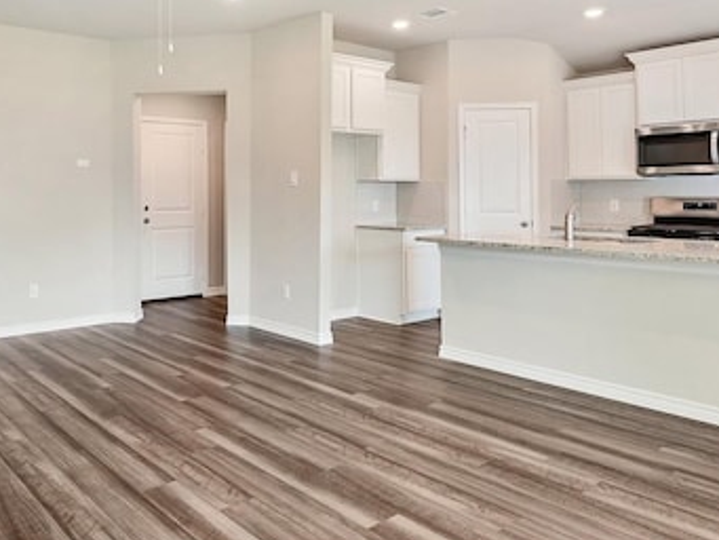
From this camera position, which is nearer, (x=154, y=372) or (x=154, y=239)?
(x=154, y=372)

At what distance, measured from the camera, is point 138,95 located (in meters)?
5.72

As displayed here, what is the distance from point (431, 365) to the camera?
188 inches

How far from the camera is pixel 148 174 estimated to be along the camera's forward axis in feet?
23.0

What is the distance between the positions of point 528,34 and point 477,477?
455 cm

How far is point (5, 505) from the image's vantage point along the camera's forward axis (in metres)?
2.37

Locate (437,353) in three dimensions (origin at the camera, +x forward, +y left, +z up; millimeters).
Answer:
(5151, -568, -644)

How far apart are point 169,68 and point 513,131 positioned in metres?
3.38

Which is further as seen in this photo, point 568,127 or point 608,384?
point 568,127

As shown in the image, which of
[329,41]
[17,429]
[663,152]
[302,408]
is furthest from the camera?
[663,152]

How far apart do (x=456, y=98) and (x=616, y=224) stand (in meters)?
2.03

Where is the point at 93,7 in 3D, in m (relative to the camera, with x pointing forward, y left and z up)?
(4.56, 2.08, 2.07)

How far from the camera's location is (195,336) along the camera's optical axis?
5.46m

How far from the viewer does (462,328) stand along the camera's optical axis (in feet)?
16.1

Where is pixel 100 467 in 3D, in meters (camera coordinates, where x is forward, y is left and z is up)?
(2.78, 1.20, -0.91)

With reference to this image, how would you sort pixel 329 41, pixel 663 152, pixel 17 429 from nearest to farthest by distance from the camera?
pixel 17 429 < pixel 329 41 < pixel 663 152

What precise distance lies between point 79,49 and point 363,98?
8.87ft

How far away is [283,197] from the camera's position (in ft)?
18.1

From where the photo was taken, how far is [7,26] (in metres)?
4.92

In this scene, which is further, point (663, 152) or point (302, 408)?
point (663, 152)

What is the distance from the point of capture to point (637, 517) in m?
2.71

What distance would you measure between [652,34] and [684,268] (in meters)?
3.12

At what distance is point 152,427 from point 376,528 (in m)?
1.44
